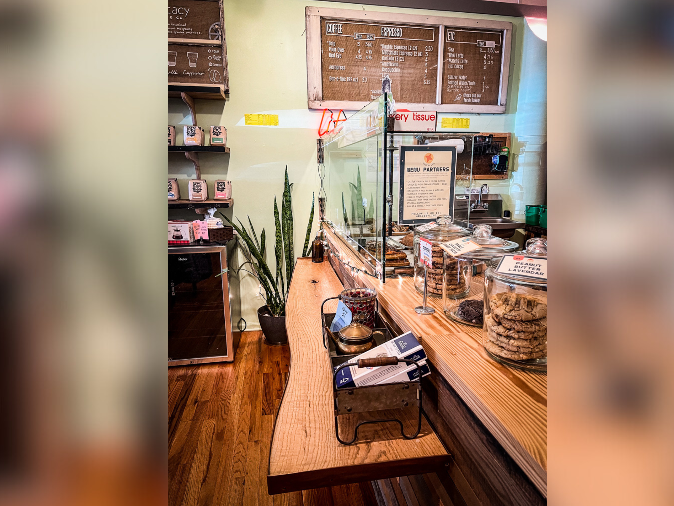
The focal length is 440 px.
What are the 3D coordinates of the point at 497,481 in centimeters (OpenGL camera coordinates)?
(31, -44, -85)

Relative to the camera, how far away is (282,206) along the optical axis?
376 centimetres

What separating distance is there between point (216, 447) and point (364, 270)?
50.7 inches

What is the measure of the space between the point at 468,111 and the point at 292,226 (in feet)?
6.16

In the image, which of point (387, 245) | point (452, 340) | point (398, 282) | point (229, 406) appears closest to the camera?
point (452, 340)

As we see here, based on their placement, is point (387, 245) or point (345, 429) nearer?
point (345, 429)

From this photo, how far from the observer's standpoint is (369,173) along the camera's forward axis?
197cm

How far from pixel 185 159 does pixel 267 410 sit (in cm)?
213

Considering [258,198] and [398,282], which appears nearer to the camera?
[398,282]

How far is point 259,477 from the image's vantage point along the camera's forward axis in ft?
7.06

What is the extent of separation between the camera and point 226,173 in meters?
3.76

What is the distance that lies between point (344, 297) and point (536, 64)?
343cm

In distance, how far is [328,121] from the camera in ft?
12.4

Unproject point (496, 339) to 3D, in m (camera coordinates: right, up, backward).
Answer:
(0.36, -0.20, -0.99)

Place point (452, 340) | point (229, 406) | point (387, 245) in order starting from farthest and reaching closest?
point (229, 406) → point (387, 245) → point (452, 340)

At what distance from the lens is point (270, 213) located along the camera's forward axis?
12.7 ft

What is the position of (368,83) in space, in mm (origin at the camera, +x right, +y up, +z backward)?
(265, 1435, -3730)

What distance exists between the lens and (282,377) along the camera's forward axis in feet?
10.3

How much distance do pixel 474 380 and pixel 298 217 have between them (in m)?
3.14

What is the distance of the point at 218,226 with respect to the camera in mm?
3458

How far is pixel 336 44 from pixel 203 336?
8.47ft

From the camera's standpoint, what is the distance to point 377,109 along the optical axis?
168 centimetres

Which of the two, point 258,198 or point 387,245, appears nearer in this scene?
point 387,245
